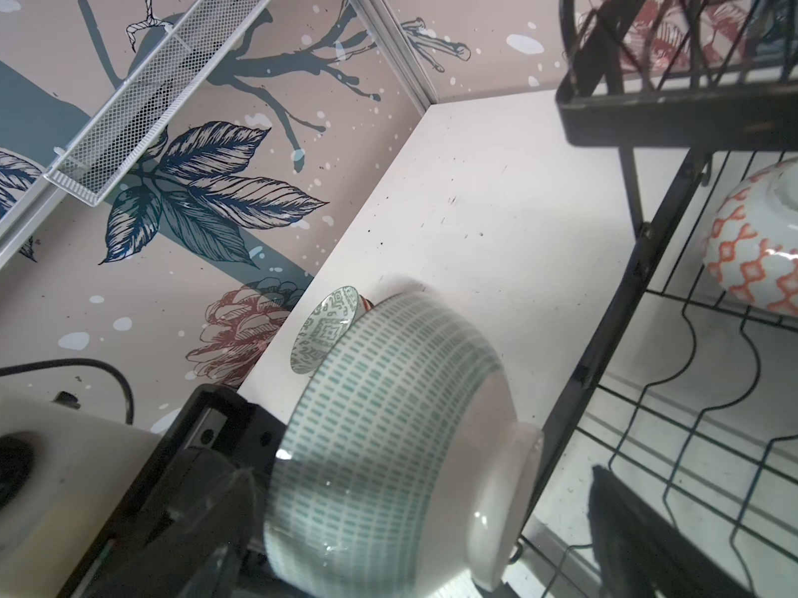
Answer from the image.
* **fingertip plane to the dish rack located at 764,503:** 7.5 centimetres
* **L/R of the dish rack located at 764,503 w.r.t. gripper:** right
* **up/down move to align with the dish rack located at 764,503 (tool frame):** down 11.9 centimetres
